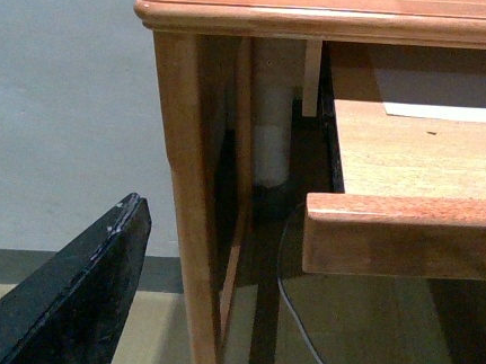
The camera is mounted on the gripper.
- the desk leg located at x=189, y=215 vert. offset from the gripper's centerline, wrist cam: Down: 26.6 cm.
- fingers to the desk leg located at x=189, y=215 forward along the gripper's pointing direction: 29.4 cm.
- the desk leg located at x=189, y=215 left/right of gripper: Left.
